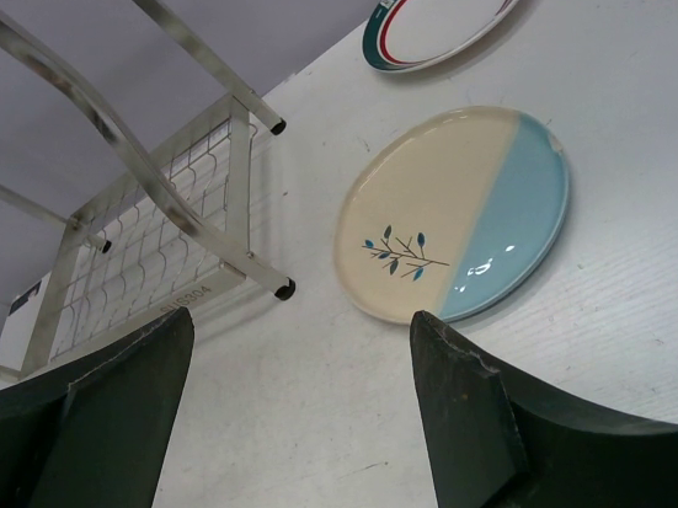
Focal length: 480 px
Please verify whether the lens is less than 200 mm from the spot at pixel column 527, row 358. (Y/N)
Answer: N
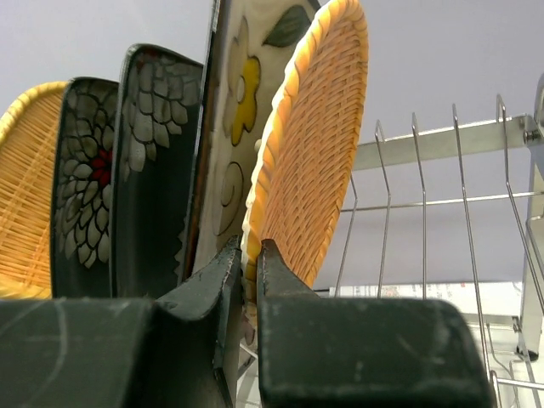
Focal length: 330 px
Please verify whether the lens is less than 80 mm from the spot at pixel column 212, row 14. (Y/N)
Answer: N
